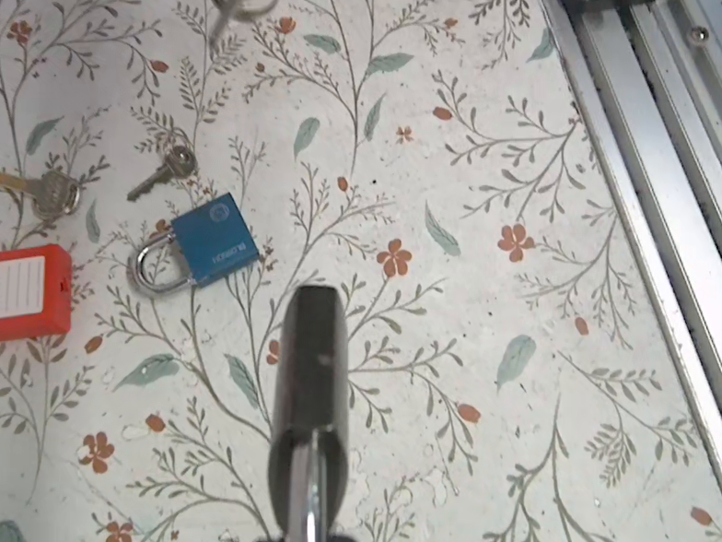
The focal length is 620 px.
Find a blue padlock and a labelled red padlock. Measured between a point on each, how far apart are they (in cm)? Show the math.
Blue padlock: at (211, 233), depth ≈ 31.4 cm
Labelled red padlock: at (15, 283), depth ≈ 30.1 cm
Difference in the image plane ≈ 9.5 cm
Depth difference = 31.4 − 30.1 = 1.3 cm
Straight-line distance = √(difference in the image plane² + depth difference²) = √(9.5² + 1.3²) = 9.6 cm
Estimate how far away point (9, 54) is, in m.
0.378
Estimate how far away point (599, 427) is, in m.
0.285
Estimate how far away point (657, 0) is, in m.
0.373
